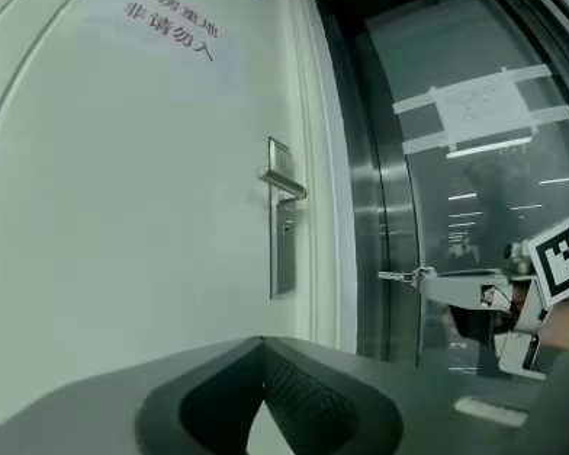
farther from lens, the lock plate at pixel (283, 240) or the point at (157, 191): The lock plate at pixel (283, 240).
the point at (166, 156) distance from lens: 26.9 cm.
closer to viewer the point at (212, 76) vs the point at (282, 48): The point at (212, 76).
